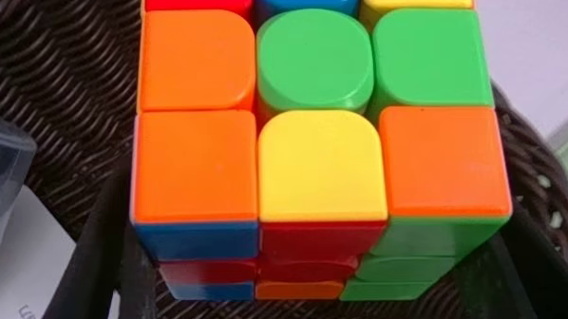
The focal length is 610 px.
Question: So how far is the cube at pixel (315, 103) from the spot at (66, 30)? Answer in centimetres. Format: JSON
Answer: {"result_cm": 16.4}

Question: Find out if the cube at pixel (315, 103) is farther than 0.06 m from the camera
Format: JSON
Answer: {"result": true}

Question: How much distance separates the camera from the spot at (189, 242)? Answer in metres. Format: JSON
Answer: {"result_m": 0.099}

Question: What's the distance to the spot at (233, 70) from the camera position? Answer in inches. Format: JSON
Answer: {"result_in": 4.0}

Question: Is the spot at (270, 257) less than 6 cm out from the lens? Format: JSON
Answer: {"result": false}

